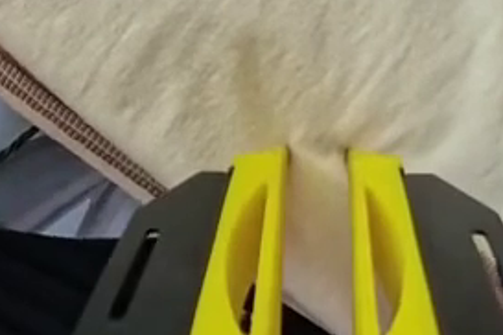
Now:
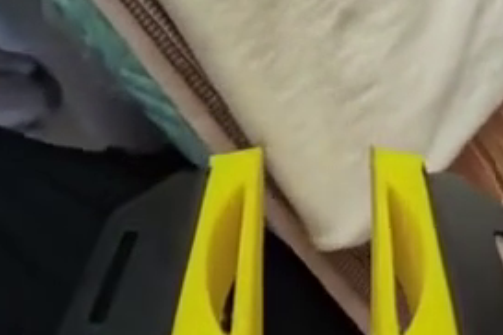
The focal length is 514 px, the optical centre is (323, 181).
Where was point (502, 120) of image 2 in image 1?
out of view
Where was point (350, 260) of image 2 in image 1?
out of view
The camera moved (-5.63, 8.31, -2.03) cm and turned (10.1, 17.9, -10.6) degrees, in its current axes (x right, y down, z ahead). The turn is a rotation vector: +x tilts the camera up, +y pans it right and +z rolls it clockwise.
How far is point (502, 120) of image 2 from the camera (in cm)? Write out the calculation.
Same point in image 1: out of view, so can't triangulate
Depth by eye ~ 24.8 cm
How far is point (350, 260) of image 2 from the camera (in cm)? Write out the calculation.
Same point in image 1: out of view, so can't triangulate
Depth by eye ~ 24.5 cm
